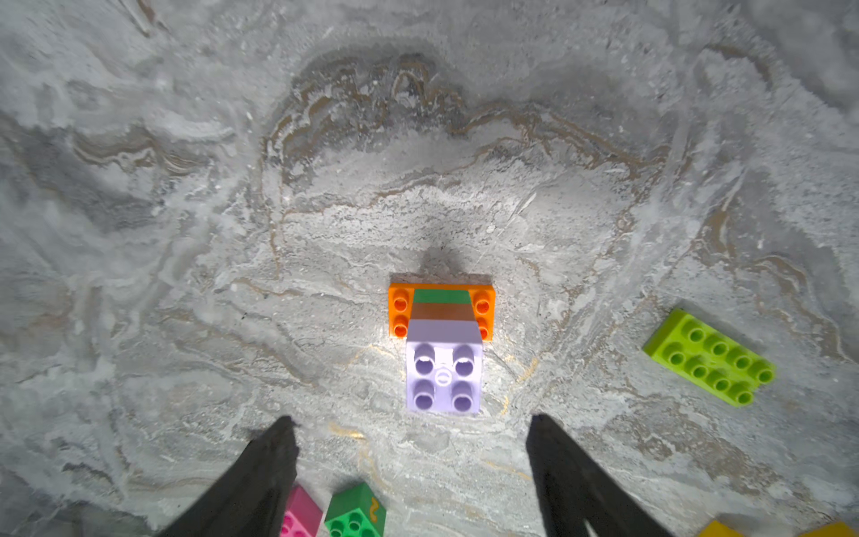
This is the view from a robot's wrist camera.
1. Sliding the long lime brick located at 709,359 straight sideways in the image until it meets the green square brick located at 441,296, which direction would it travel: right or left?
left
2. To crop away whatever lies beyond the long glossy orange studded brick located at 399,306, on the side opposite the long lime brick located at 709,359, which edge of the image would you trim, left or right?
left
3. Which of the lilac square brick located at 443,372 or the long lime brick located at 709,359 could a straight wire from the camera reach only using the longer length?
the long lime brick
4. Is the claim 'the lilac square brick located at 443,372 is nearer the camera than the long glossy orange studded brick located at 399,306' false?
no
